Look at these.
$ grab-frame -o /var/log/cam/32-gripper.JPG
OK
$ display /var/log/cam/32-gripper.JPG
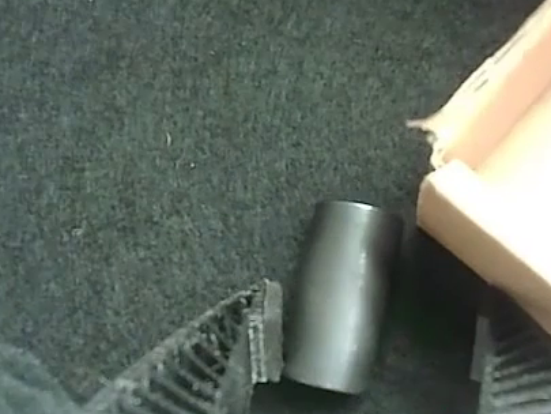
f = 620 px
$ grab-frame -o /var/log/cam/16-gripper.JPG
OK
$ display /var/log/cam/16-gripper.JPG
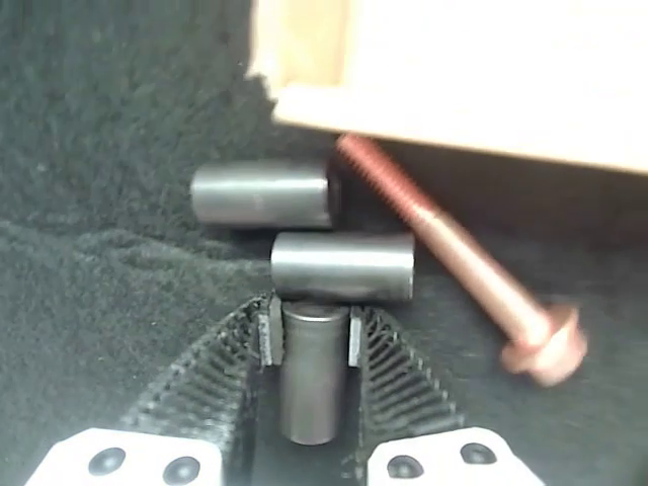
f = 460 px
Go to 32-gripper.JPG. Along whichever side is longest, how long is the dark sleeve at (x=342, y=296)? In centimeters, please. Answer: 3.7
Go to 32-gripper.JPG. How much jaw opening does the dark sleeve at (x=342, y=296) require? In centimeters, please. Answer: 2.1
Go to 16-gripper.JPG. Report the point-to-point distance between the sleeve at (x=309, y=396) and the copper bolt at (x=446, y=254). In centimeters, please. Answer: 5.1
